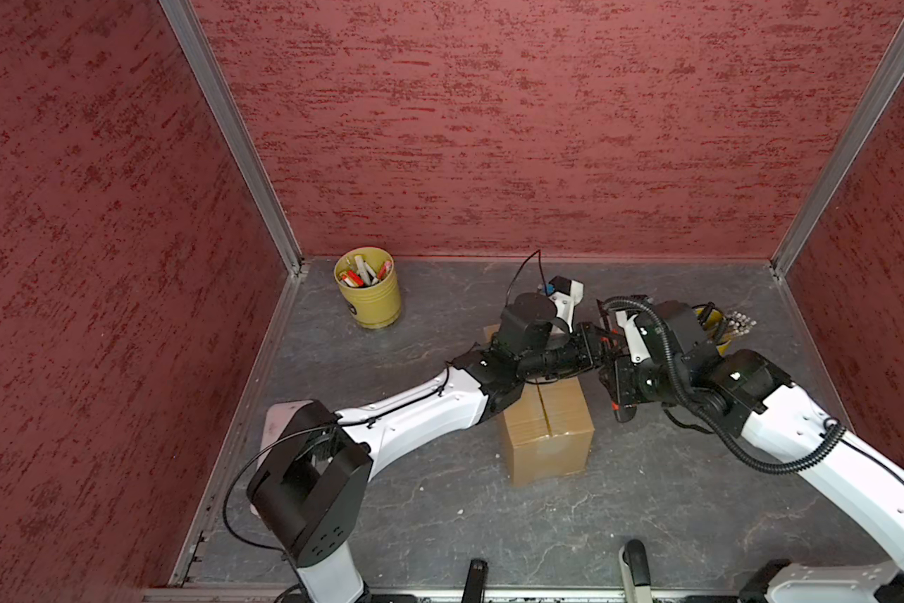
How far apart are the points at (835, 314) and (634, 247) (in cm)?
44.9
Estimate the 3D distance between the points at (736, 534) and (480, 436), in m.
0.47
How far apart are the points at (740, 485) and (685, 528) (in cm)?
13.2
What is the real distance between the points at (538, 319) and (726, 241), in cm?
78.0
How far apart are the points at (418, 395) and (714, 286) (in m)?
0.87
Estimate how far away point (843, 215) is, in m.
1.05
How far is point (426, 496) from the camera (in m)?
0.88
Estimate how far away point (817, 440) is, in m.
0.48
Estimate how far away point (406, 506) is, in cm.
87.0
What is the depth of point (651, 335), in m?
0.59
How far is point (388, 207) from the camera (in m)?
1.14
